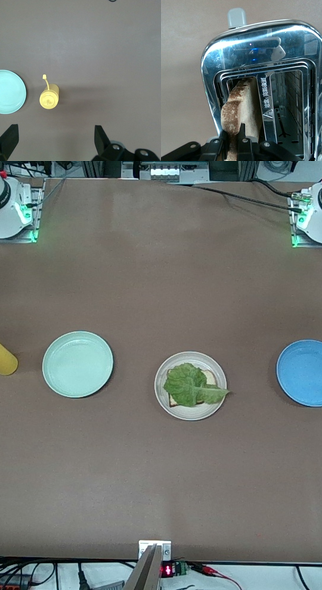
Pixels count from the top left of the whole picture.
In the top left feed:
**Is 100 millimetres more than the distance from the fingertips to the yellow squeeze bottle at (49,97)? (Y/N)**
N

